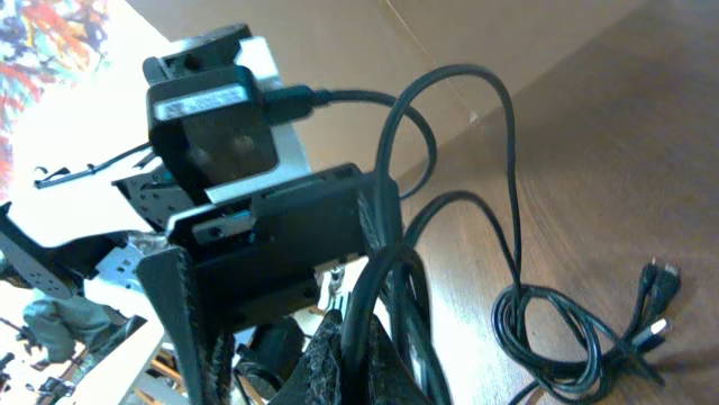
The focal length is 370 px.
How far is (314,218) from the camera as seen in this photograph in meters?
0.181

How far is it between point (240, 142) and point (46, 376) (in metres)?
2.586

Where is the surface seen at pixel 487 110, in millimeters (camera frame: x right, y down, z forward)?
(300, -207, 837)

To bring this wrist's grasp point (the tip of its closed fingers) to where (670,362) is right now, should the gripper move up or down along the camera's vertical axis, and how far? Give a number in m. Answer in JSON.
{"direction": "down", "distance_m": 0.094}

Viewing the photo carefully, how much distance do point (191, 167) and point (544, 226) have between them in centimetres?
45.5

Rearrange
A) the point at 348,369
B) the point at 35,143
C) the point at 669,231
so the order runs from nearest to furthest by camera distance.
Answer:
the point at 348,369 → the point at 669,231 → the point at 35,143

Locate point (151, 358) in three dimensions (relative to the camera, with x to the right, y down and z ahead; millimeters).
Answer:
(-801, 613, 1410)

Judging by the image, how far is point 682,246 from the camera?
1.116ft

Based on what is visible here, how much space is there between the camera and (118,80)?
1.974 metres

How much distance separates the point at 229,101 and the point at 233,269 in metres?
0.092

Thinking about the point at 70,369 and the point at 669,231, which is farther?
the point at 70,369

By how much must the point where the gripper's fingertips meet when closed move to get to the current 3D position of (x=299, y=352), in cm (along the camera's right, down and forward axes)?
(-7.5, 16.4, 38.3)

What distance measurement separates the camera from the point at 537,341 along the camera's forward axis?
1.233ft

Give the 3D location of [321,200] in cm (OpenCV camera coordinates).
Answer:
(-1.7, 0.0, 17.6)

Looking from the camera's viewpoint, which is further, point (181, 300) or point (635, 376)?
point (635, 376)

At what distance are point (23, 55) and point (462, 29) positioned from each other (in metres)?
2.413

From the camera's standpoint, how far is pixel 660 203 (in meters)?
0.387

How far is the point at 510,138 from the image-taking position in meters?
0.641

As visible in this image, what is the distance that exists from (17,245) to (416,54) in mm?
730

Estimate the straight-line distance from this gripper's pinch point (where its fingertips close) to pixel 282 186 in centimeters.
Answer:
10.2

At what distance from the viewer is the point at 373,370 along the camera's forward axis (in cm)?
6.4

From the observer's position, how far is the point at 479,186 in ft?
2.140

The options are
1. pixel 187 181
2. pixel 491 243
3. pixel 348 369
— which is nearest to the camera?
pixel 348 369

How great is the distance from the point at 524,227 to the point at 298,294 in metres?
0.401

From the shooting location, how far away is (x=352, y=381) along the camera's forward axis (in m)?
0.070

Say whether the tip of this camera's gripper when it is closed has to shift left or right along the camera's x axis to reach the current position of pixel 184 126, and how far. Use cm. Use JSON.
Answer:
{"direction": "left", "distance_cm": 6.6}

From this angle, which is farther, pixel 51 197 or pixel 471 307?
pixel 471 307
